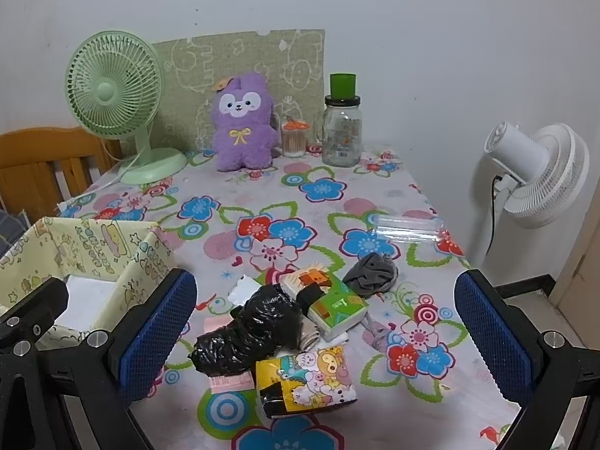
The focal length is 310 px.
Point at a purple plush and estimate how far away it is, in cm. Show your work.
Location: (244, 141)
Edge pixels: (213, 123), (270, 119)
Apparent size = √((270 − 213)² + (123 − 119)²) = 57 px
Real size ≈ 12.2 cm
Depth = focal length × real size / apparent size = 310 × 12.2 / 57 = 66.4 cm
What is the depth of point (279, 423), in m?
0.193
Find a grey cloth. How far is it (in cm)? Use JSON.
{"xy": [373, 275], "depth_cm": 30.0}
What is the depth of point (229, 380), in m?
0.221
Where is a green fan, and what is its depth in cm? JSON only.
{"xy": [114, 83], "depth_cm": 44.5}
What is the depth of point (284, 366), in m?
0.212
